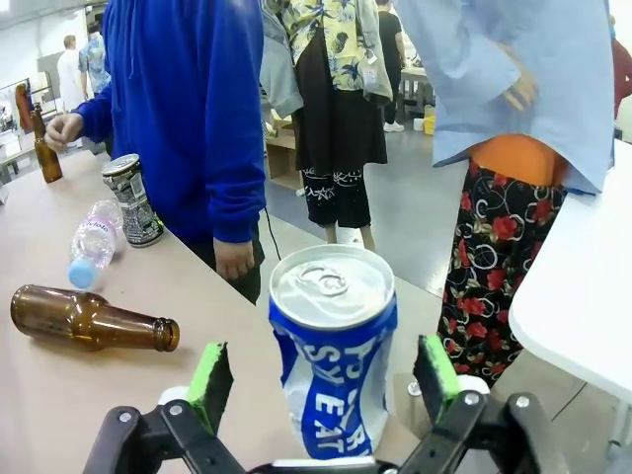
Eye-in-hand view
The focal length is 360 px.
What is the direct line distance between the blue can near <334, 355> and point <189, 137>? Approx. 23.6 inches.
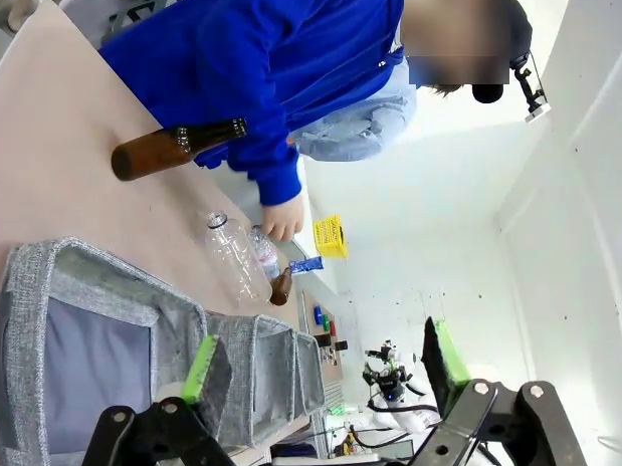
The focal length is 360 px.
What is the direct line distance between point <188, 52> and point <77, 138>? Approx. 9.9 inches.
